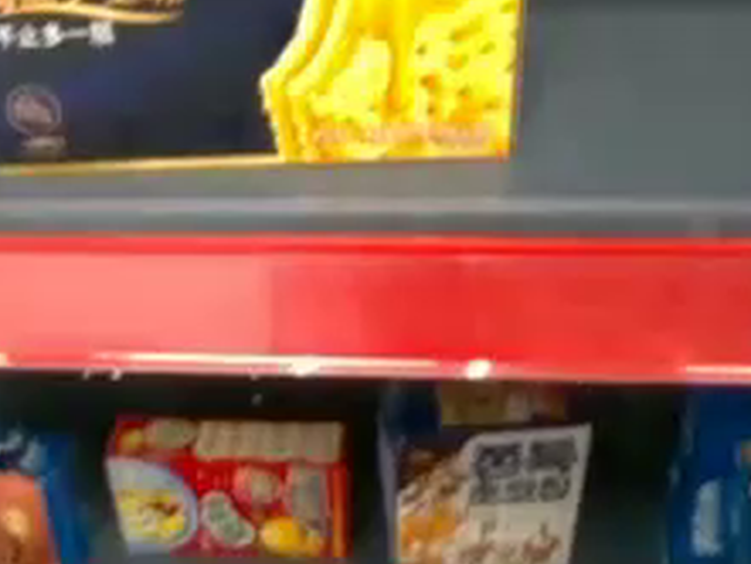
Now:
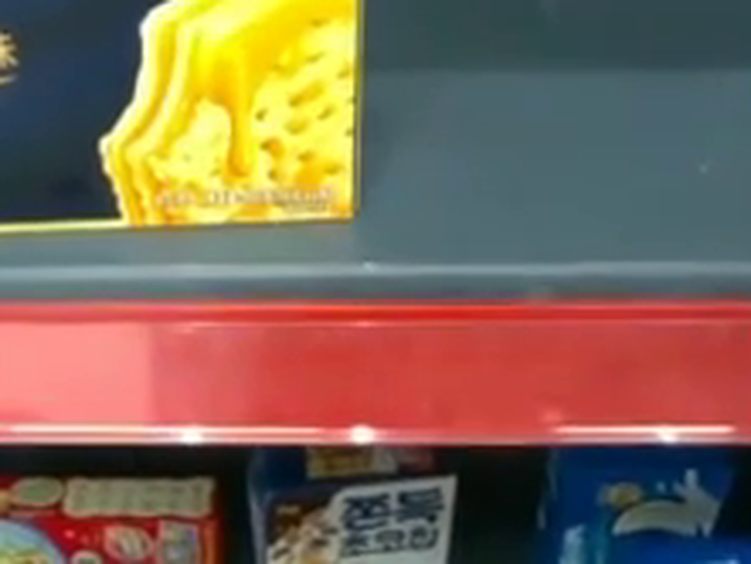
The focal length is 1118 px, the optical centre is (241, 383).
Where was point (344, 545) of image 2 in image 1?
[474, 493]
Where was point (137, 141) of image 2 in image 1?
[297, 76]
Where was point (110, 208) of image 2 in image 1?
[267, 144]
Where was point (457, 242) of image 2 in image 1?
[614, 180]
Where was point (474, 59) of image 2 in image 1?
out of view
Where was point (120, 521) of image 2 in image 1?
[250, 464]
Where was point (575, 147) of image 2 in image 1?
[738, 85]
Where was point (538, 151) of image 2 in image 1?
[698, 89]
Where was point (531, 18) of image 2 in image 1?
out of view
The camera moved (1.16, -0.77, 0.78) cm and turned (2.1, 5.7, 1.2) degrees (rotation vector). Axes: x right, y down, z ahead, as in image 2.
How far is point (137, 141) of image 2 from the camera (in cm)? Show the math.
In image 1: (297, 76)
Lens distortion: small
Corrected for the turn = (297, 76) rotated by (-2.1, -5.7, -1.2) degrees = (180, 120)
Disparity in x = 180 - 137 = 43 px
Pixels from centre = 180 - 241 = -61 px
Depth = (focal length × move right - pixels from centre × move ahead) / disparity = (1118 × 1.16 - (-61) × 0.78) / 43 = (1296.88 - (-47.58)) / 43 = 1344.46 / 43 = 31.3 cm
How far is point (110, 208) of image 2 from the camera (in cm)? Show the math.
In image 1: (267, 144)
Lens distortion: small
Corrected for the turn = (267, 144) rotated by (-2.1, -5.7, -1.2) degrees = (151, 187)
Disparity in x = 151 - 110 = 41 px
Pixels from centre = 151 - 241 = -90 px
Depth = (focal length × move right - pixels from centre × move ahead) / disparity = (1118 × 1.16 - (-90) × 0.78) / 41 = (1296.88 - (-70.2)) / 41 = 1367.08 / 41 = 33.3 cm
